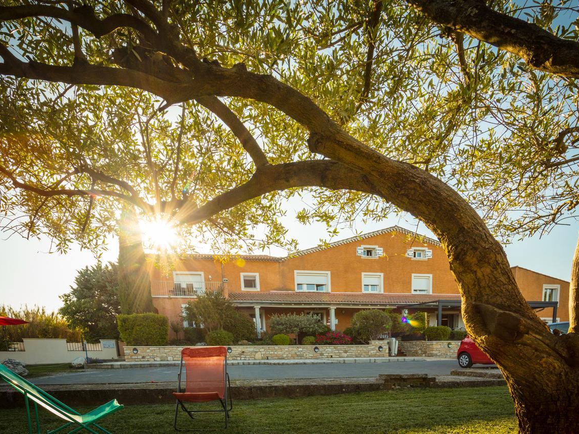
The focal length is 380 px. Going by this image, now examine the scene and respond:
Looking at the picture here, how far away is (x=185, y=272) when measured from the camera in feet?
82.7

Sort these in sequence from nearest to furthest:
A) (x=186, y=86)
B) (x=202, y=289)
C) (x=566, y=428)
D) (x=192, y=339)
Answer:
(x=566, y=428), (x=186, y=86), (x=192, y=339), (x=202, y=289)

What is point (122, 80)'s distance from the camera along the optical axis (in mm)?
3227

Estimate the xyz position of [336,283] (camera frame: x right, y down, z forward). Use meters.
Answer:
(3.46, 4.86, 27.77)

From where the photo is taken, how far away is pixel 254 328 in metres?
19.5

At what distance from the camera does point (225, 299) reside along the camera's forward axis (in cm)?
1916

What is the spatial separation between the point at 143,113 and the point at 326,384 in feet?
17.9

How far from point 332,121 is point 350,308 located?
23.9 metres

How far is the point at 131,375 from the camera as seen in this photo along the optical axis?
11.8 m

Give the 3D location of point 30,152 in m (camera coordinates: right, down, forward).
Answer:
(-3.82, -0.96, 5.75)

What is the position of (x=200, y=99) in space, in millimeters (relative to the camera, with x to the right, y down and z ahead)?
(-881, -1173, 3836)

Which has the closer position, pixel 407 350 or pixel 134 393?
pixel 134 393

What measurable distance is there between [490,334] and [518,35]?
2.07 m

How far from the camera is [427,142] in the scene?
518 cm

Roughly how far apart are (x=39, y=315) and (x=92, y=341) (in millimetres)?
3323

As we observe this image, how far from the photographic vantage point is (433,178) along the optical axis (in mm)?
3036

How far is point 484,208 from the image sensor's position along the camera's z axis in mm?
6014

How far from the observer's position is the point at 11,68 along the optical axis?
11.3 ft

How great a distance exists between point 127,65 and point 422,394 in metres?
6.50

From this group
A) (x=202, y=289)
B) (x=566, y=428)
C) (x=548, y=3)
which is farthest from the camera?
(x=202, y=289)

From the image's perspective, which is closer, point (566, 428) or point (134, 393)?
point (566, 428)

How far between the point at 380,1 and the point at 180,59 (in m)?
2.16

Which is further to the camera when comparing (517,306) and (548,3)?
(548,3)
